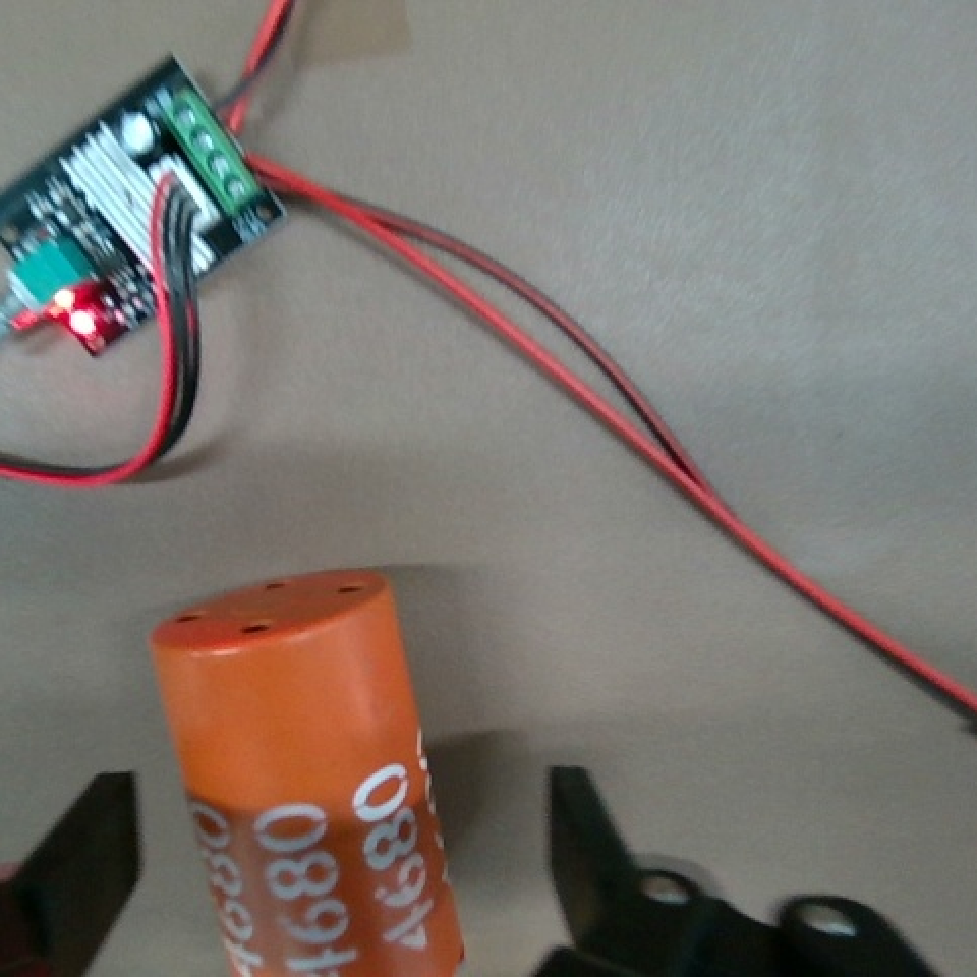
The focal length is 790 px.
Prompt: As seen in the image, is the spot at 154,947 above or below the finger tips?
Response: Below.

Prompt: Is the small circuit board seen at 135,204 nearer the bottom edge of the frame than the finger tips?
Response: No.

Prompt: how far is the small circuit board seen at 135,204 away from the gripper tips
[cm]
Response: About 12.4 cm.

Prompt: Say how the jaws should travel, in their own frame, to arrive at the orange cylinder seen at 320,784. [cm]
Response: 0.2 cm left; 1.7 cm up; 3.0 cm back.

